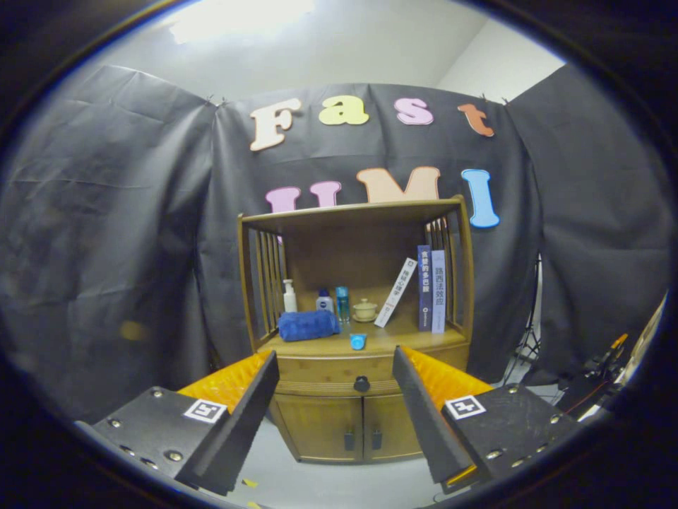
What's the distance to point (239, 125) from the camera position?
It's roughly 92.1 cm from the lens.
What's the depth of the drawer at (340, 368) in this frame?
Roughly 49.5 cm from the viewpoint.
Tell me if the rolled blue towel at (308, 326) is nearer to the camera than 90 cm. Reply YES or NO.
YES
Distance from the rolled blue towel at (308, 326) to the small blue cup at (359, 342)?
Just about 16.0 cm.
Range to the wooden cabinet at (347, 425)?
I'd say 48.0 cm.
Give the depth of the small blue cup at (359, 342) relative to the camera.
Around 53.1 cm.
